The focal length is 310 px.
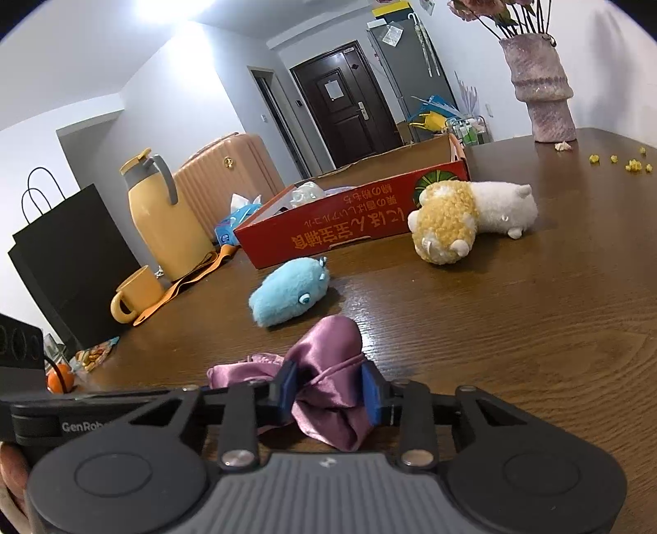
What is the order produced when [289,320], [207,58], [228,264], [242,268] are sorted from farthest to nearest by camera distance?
[207,58] → [228,264] → [242,268] → [289,320]

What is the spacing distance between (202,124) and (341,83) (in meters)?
2.45

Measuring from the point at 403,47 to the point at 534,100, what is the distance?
104.21 inches

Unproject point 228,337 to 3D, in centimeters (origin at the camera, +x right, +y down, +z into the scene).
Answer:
(-10.9, 4.5, 31.6)

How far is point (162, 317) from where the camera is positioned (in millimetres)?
483

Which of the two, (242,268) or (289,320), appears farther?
(242,268)

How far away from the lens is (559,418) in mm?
109

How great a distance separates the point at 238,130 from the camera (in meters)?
2.54

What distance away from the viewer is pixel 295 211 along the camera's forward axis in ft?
1.21

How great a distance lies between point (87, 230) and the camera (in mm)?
510

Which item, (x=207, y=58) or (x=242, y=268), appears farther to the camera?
(x=207, y=58)

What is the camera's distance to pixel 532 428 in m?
0.06

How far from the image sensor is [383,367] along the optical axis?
0.19 meters

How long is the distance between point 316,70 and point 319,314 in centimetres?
492.2

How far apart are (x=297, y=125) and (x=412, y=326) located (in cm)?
429.5

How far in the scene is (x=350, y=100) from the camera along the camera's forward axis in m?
3.96

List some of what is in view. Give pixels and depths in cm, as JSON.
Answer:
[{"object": "yellow mug", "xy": [133, 294], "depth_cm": 54.1}, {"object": "yellow jug", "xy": [164, 218], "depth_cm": 58.6}, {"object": "black paper bag", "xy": [70, 263], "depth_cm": 46.4}]

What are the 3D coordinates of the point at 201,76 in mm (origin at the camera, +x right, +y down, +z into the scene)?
(-1271, -2173, 2232)
